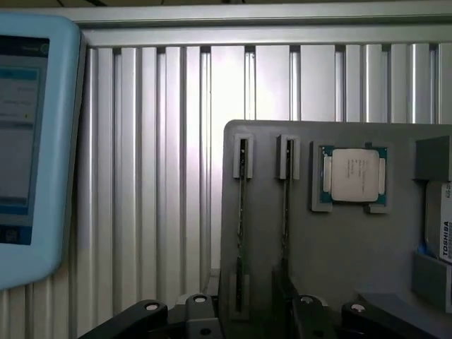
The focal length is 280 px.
1. Can the hand, opened 5.5 cm, get around the processor chip?
(a) Yes (b) No
a
